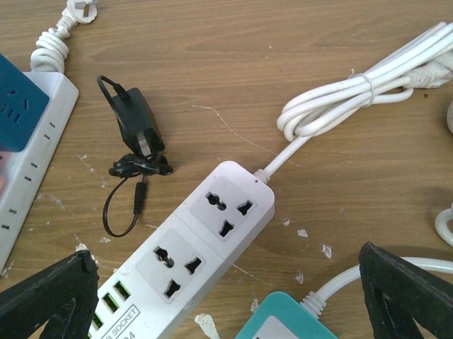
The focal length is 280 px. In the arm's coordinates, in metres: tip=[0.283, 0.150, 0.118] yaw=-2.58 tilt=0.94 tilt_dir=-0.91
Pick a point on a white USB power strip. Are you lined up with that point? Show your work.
White USB power strip: pixel (153, 292)
Spot straight below the gripper: (250, 288)
Offset right in the picture ≈ -0.058 m
Offset up in the picture ≈ -0.004 m
Picture right, in the arm's axes = (cos(yaw), sin(yaw)) = (cos(-2.58), sin(-2.58)) = (-0.846, -0.533)
Picture up, in the arm's axes = (-sin(yaw), cos(yaw)) = (0.533, -0.846)
Move = offset right · picture right + offset up · picture up = -0.058 · (-0.846, -0.533) + (-0.004) · (0.533, -0.846) = (0.047, 0.034) m
Target = tip + move = (0.283, 0.150) + (0.047, 0.034) = (0.330, 0.184) m
Length of the move = √(0.047² + 0.034²) = 0.058 m
Lined up (within 0.02 m)? 0.058 ≥ 0.02, so no
